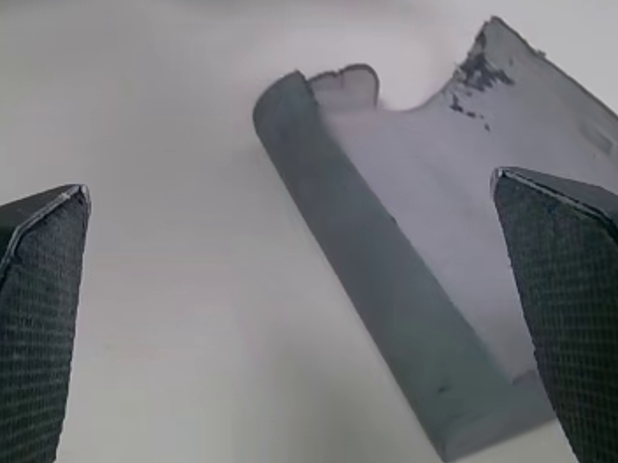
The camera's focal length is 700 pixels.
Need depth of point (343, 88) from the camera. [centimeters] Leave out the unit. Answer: 28.7
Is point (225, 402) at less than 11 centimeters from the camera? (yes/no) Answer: No.
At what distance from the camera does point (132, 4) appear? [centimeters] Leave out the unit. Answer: 36.6
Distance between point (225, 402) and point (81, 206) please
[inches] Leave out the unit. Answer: 4.7
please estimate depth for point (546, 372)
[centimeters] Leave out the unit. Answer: 9.2
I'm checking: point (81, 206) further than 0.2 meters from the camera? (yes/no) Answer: No.
